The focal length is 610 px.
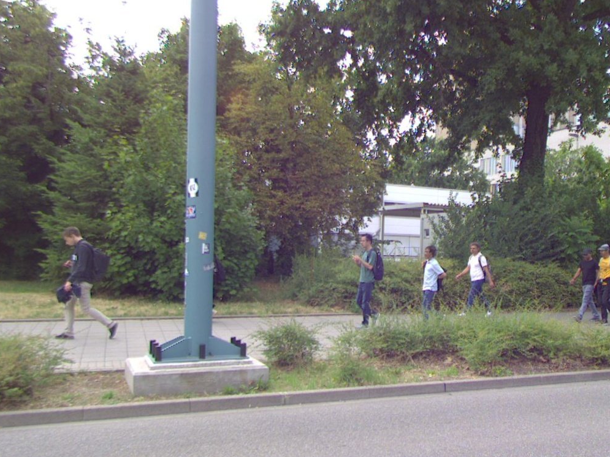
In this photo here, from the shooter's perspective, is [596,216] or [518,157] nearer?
[596,216]

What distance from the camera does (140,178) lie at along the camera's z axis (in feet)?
49.4

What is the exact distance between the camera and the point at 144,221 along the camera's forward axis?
14697 mm

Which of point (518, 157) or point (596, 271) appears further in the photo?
point (518, 157)

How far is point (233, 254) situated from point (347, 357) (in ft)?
30.9

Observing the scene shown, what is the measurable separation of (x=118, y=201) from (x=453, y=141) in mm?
9733

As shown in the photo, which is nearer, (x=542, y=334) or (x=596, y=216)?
(x=542, y=334)

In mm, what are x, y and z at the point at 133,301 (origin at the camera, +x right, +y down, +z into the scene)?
(-4164, 1753, 15384)

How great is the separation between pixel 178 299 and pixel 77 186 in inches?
165

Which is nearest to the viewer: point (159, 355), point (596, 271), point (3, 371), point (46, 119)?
point (3, 371)

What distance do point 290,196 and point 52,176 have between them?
7773 mm

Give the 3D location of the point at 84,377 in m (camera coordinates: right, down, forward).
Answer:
(-2.64, 1.75, 7.59)

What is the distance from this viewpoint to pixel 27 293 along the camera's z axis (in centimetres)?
1691

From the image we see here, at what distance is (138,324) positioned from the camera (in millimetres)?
11504

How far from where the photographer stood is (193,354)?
7.20m

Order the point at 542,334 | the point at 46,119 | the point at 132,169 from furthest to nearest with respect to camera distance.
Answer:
the point at 46,119
the point at 132,169
the point at 542,334

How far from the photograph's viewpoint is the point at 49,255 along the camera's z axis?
1615 cm

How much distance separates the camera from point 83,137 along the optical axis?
16.5m

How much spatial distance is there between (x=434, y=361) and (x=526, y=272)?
7947mm

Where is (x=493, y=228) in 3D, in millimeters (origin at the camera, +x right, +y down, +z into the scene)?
(5766, 8, 18143)

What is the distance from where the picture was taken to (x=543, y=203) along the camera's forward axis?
17464mm

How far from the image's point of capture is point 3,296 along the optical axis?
53.1ft

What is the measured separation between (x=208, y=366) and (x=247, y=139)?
1813 cm
